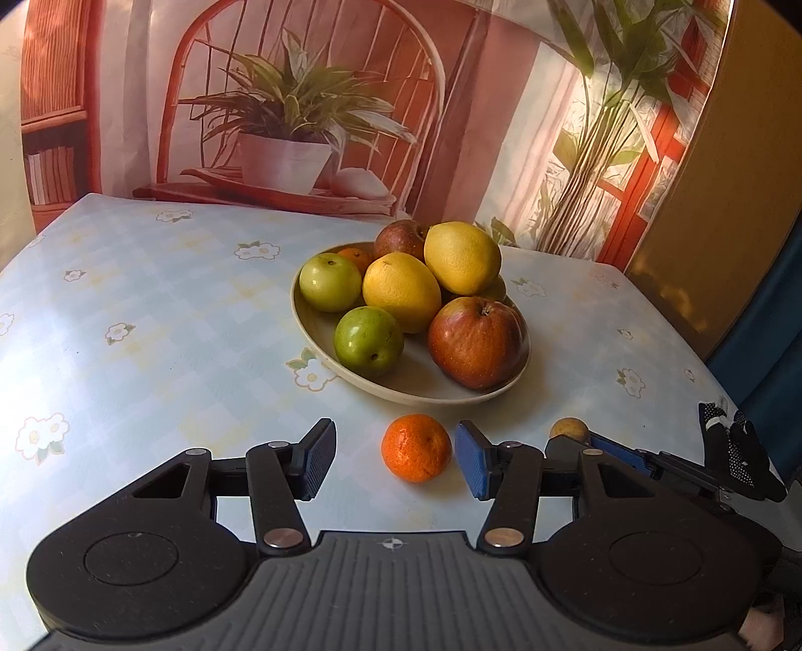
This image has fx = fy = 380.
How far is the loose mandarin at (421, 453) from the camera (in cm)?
20.9
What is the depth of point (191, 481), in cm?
7.4
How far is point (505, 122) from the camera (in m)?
0.492
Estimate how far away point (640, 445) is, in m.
0.269
